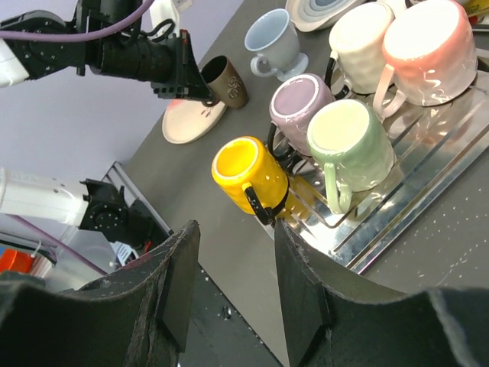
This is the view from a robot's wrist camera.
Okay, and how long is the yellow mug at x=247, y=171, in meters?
0.126
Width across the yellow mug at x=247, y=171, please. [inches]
3.1
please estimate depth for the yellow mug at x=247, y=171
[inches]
15.2
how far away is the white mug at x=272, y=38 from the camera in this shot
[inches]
19.8
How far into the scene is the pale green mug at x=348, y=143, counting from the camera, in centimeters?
32.0
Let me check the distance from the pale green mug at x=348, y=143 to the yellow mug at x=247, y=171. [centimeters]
12.9
